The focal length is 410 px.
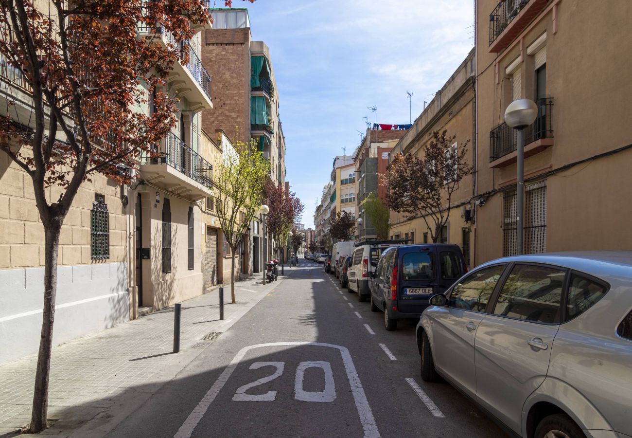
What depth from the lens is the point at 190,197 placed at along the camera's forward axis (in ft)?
51.3

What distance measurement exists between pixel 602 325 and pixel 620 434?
59 cm

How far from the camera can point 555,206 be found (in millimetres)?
9641

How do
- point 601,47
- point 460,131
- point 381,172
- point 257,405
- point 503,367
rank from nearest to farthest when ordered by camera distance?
point 503,367, point 257,405, point 601,47, point 460,131, point 381,172

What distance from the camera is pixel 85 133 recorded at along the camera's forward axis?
4.48 meters

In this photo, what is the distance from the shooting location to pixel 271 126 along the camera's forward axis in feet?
114

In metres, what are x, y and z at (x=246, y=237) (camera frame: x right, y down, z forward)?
(-4.83, 1.27, 28.86)

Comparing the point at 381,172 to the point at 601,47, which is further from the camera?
the point at 381,172

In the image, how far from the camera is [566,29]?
9.33 m

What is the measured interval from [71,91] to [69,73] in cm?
55

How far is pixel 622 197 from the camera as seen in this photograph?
750 centimetres

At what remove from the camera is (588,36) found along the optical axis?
8.55m

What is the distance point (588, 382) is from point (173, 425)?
12.3 feet

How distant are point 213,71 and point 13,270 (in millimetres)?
27403

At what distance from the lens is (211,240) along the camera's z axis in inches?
785

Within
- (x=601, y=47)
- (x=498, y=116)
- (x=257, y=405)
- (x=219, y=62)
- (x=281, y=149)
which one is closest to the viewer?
(x=257, y=405)

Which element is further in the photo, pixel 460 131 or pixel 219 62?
pixel 219 62

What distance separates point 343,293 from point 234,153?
9.18m

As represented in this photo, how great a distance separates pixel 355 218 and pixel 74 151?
53.1m

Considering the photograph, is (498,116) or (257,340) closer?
(257,340)

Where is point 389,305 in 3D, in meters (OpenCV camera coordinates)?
(1.57, 1.85, 8.89)

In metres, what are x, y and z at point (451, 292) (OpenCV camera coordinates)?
(1.65, 0.89, 5.05)

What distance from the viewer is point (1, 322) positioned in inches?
243
